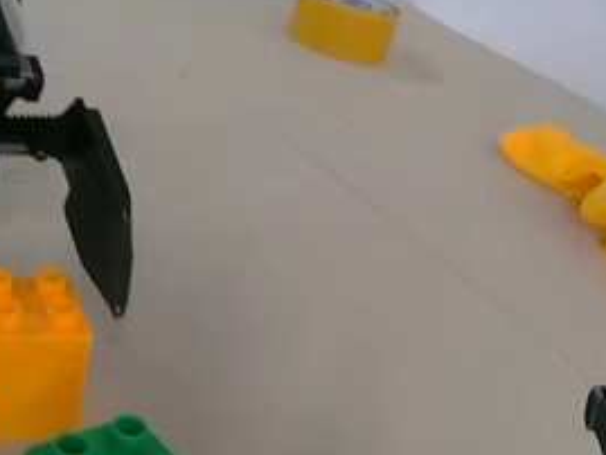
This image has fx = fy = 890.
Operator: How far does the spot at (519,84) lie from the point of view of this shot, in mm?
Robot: 814 mm
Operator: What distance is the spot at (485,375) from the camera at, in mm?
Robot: 355 mm
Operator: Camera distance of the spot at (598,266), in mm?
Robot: 485 mm
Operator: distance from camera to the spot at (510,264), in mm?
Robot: 459 mm
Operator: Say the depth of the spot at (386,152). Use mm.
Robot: 566 mm
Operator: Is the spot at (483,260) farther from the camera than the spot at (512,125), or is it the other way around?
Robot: The spot at (512,125)
